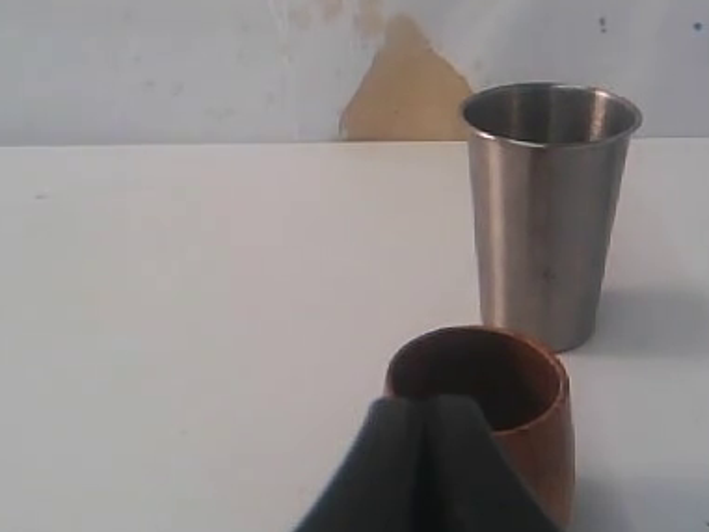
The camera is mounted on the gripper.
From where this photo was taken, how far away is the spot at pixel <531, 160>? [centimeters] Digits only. 41.6
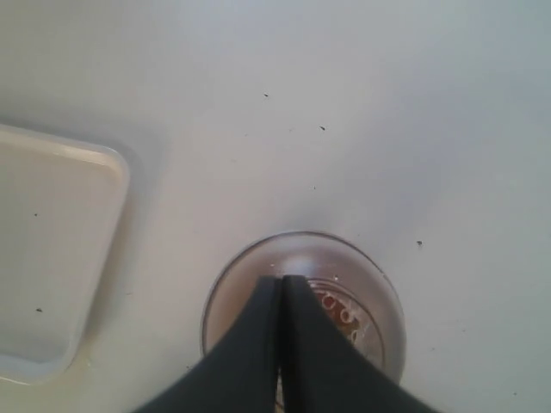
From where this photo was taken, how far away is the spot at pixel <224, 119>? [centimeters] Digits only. 34.5
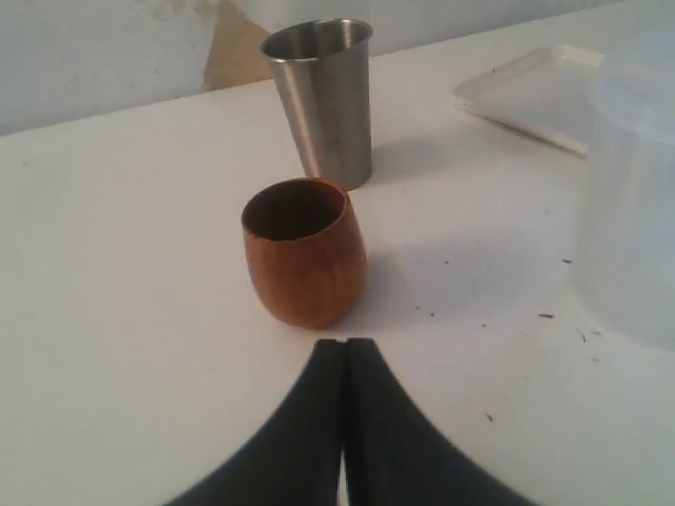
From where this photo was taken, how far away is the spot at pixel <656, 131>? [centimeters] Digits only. 22.5
